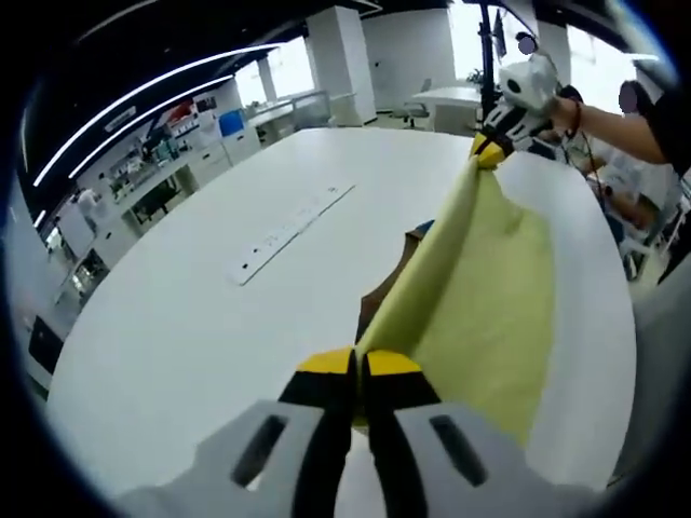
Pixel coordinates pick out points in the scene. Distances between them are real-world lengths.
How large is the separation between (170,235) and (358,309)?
0.57m

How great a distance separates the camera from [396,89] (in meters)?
3.90

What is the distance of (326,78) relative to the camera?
3.47 metres

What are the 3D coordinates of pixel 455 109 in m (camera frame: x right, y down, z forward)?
(1.019, -1.474, 1.821)

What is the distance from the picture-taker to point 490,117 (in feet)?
0.83

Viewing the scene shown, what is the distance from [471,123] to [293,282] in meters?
2.49

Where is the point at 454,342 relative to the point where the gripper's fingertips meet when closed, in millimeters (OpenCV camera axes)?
(78, 17, 28)

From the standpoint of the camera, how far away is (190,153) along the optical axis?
182.1 centimetres

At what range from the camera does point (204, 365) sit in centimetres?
21.0

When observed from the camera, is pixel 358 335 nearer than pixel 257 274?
Yes

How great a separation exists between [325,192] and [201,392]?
0.41 m

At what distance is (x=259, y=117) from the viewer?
2.79m

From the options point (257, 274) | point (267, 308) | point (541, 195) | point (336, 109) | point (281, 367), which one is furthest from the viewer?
point (336, 109)

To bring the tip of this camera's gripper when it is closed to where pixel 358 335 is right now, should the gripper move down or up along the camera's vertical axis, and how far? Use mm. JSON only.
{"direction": "down", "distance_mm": 32}

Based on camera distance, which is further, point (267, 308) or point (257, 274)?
point (257, 274)

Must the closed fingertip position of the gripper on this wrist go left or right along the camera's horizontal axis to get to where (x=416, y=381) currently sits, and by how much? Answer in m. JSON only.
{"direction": "right", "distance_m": 0.027}

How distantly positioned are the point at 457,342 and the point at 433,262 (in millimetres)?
66

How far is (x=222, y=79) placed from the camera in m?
4.24

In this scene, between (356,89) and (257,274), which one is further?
(356,89)

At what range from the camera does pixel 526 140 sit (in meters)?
0.22

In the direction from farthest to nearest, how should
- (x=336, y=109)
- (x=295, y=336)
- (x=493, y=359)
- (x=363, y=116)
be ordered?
1. (x=363, y=116)
2. (x=336, y=109)
3. (x=295, y=336)
4. (x=493, y=359)

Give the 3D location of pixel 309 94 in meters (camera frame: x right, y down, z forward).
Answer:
(-0.538, -1.860, 2.146)

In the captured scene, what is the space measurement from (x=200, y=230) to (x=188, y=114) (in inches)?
260.61

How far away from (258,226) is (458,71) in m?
4.87

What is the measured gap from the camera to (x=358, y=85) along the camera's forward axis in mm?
3461

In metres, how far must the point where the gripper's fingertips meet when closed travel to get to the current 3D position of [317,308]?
0.14

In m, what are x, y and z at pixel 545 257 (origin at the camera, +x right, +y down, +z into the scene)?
(0.254, 0.005, 0.224)
